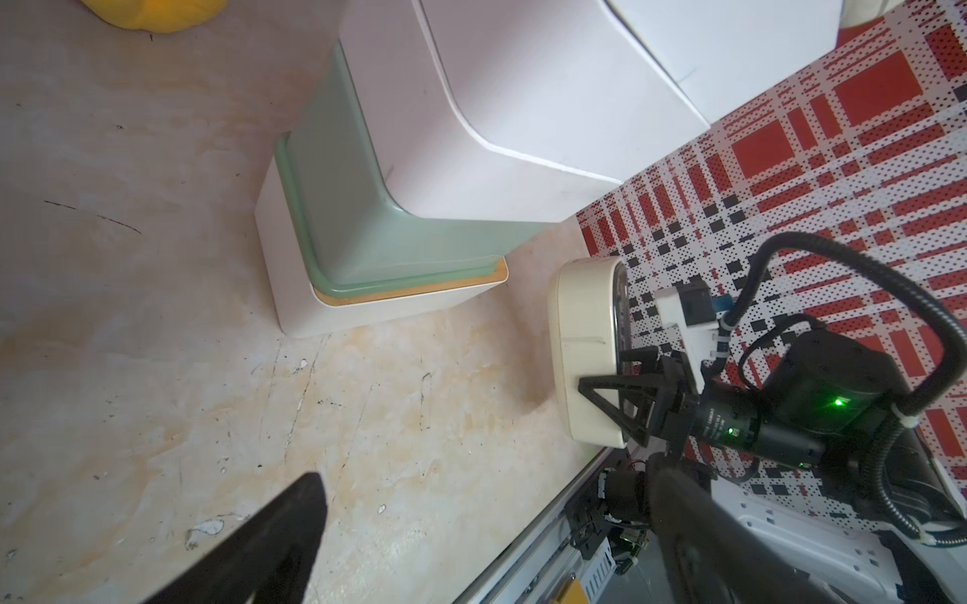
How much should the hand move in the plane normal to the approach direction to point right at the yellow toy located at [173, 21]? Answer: Left by 266mm; up by 154mm.
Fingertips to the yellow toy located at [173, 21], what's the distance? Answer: 424mm.
